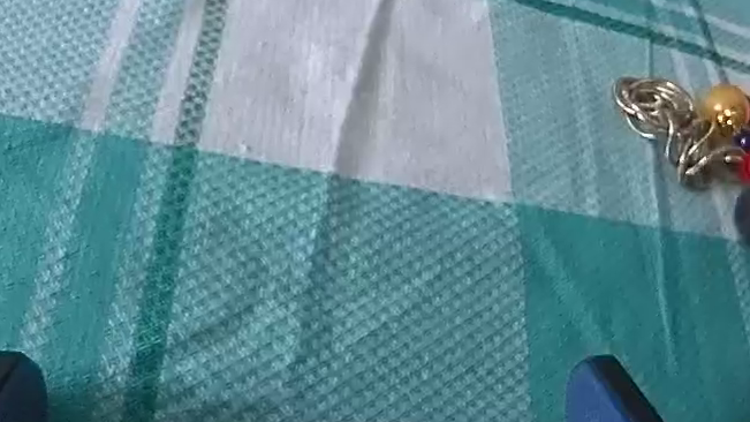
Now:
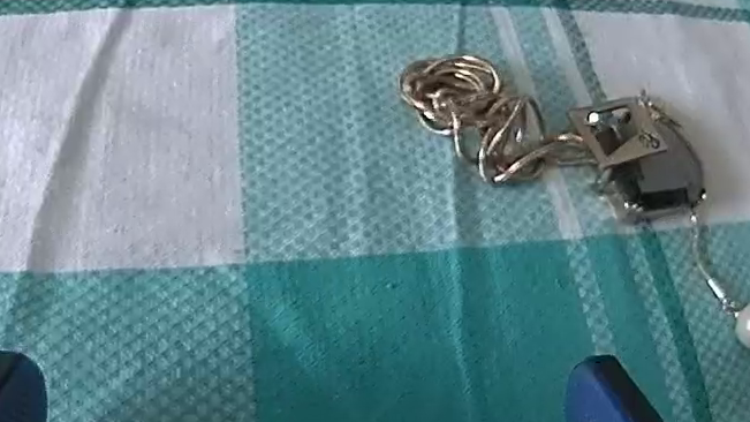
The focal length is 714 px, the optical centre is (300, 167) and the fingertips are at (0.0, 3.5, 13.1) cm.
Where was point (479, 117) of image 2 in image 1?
[680, 128]
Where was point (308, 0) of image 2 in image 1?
[540, 7]
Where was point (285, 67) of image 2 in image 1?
[530, 57]
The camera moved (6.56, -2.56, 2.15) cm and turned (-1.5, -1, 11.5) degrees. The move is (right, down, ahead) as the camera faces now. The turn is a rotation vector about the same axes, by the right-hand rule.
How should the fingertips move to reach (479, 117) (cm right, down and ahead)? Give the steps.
Same point in image 1: (680, 128)
Lens distortion: too large to triangulate
Depth by eye ≈ 16.0 cm
Right of the camera = (x − centre x) × depth / focal length = (479 − 300) × 16.0 / 714 = 4.0 cm
Down from the camera = (y − centre y) × depth / focal length = (117 − 167) × 16.0 / 714 = -1.1 cm
From the fingertips = (right, down, depth) − fingertips = (4.0, -1.1, 16.0) − (0.0, 3.5, 13.1) = (4.0, -4.6, 2.9) cm
Between the fingers? no
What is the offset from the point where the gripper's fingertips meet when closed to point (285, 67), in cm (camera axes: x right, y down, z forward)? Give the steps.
Same point in image 1: (530, 57)
Lens distortion: small
With the camera's turn undone = (530, 57) rotated by (1.5, 1, -11.5) degrees = (516, -8)
Parallax in x = 516 − 285 = 231 px
Pixels from centre = 516 − 300 = 216 px
Depth = (focal length × move right − pixels from centre × move ahead) / parallax = (714 × 6.56 − 216 × 2.15) / 231 = (4683.84 − 464.4) / 231 = 4219.44 / 231 = 18.3 cm
Right of the camera = (x − centre x) × depth / focal length = (285 − 300) × 18.3 / 714 = -0.4 cm
Down from the camera = (y − centre y) × depth / focal length = (67 − 167) × 18.3 / 714 = -2.6 cm
From the fingertips = (right, down, depth) − fingertips = (-0.4, -2.6, 18.3) − (0.0, 3.5, 13.1) = (-0.4, -6.1, 5.2) cm
Between the fingers? no
